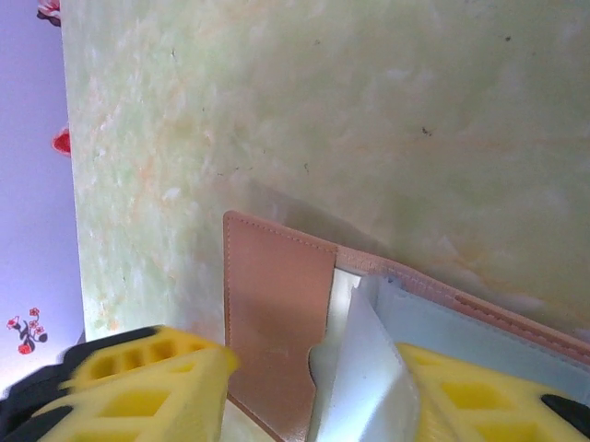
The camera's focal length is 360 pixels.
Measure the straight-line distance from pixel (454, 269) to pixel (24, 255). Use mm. 591 mm
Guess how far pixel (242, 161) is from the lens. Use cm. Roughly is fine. 18 cm
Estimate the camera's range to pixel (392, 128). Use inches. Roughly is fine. 5 in
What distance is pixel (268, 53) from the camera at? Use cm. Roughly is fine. 16 cm
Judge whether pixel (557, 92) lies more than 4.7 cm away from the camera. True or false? true
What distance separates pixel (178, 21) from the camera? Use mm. 217 mm
